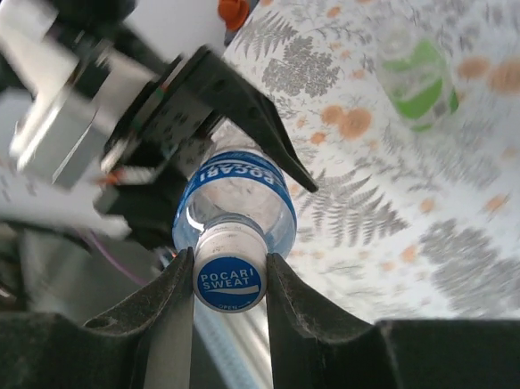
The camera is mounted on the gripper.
distance from fingertips to the small round plastic screw cap at pixel x=229, y=278: 4.1 cm
